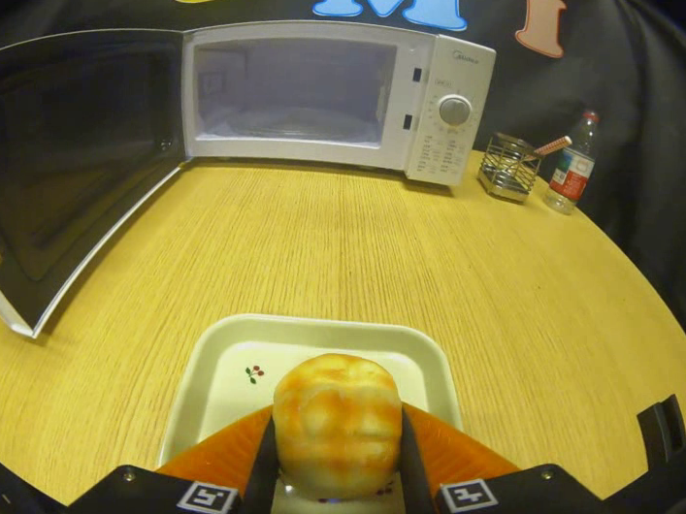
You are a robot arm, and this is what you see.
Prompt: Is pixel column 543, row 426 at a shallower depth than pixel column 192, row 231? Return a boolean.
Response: True

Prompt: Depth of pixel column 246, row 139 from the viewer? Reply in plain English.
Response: About 39.2 cm.

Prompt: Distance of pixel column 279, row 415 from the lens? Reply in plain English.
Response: I'd estimate 11.4 cm.

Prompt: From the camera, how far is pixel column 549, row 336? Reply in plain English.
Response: Around 22.4 cm.

